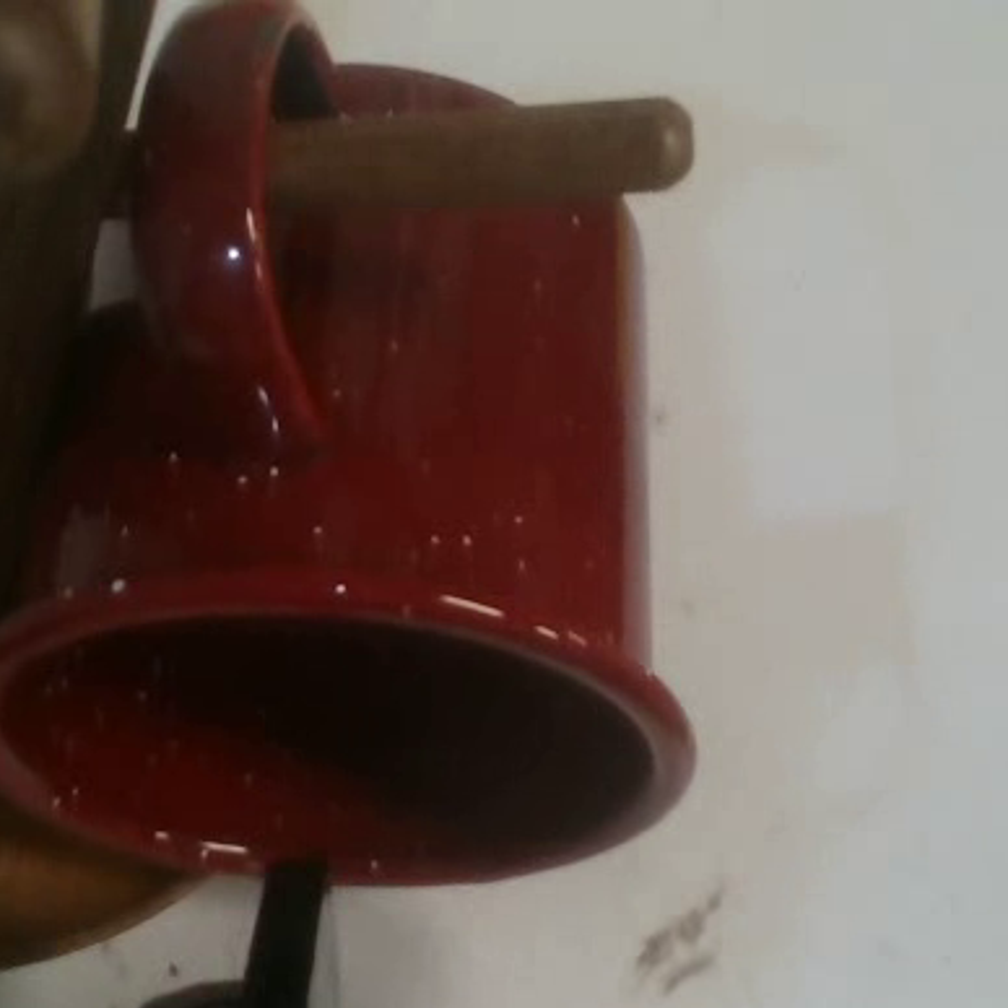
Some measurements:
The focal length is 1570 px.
- Say how far the peg at (471, 154) is from the red mug at (390, 520).
- 4.1cm
- If you measured the peg with a tape, what would you get along its longest side?
- 4.2cm
- Depth estimate for the red mug, please.
- 17.7cm
